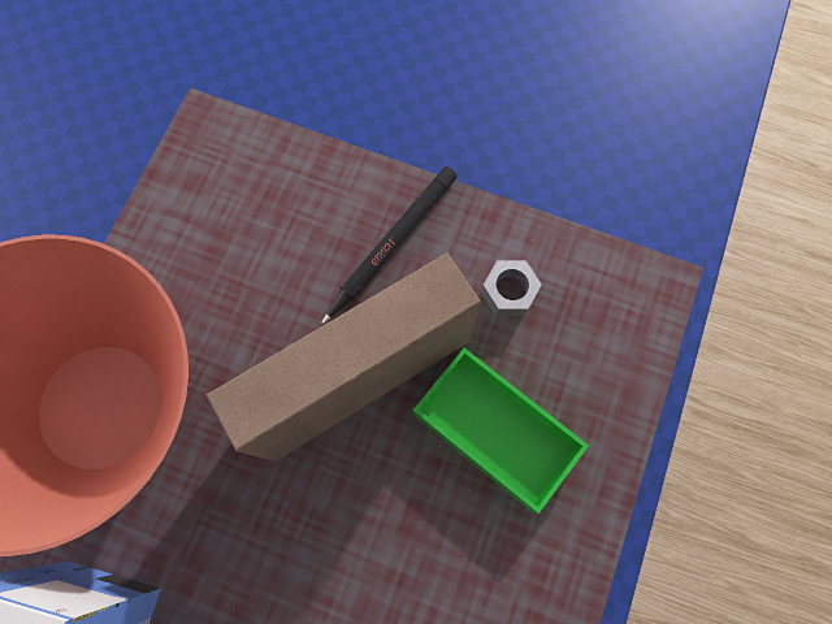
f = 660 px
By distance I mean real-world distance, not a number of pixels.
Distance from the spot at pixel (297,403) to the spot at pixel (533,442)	15.8 centimeters
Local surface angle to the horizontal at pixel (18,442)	61°
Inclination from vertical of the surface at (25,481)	29°
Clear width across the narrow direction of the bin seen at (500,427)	4.4 centimeters
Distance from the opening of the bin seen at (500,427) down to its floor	2.0 centimeters
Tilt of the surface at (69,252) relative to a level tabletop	66°
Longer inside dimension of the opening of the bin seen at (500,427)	8.8 centimeters
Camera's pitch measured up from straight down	16°
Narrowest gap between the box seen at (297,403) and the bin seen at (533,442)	0.5 centimeters
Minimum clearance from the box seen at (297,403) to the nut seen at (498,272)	2.5 centimeters
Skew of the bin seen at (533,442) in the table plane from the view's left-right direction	39°
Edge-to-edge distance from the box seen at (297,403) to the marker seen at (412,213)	2.7 centimeters
